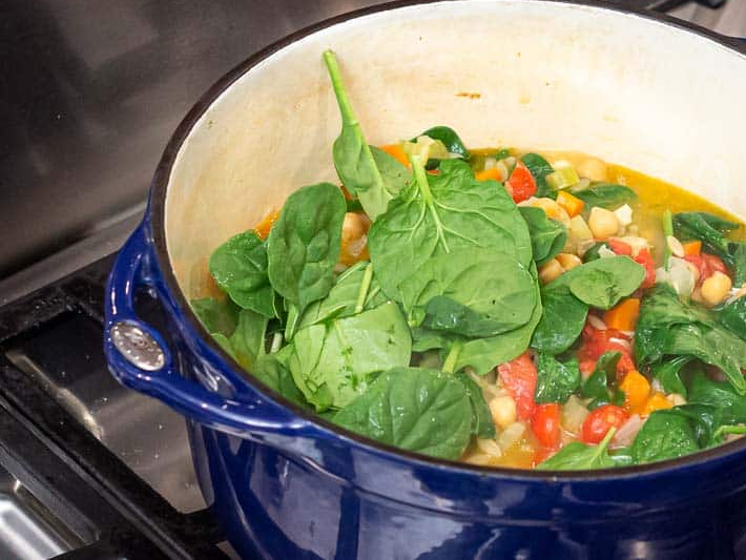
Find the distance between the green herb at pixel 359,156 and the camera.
It's about 0.704 m away.
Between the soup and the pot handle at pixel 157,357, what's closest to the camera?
The pot handle is closest.
